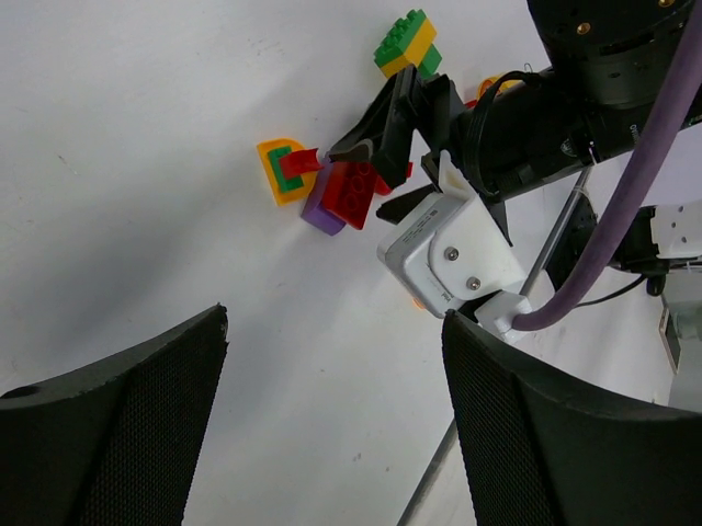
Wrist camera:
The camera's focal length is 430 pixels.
Along the camera's viewing axis, the surface at (652, 73) is 16 centimeters out.
The distance between the camera and the surface at (121, 229) comes out to 25 centimeters.
From where the picture was taken, the surface at (592, 409) is about 7 centimeters away.
With the surface at (451, 241) set to zero depth, the surface at (545, 204) sits at 44 centimeters.
In this image, the depth of the surface at (61, 225) is roughly 23 centimeters.
The range from the camera to the surface at (80, 321) is 24 centimeters.
The distance of the surface at (451, 241) from the surface at (80, 321) is about 20 centimeters.
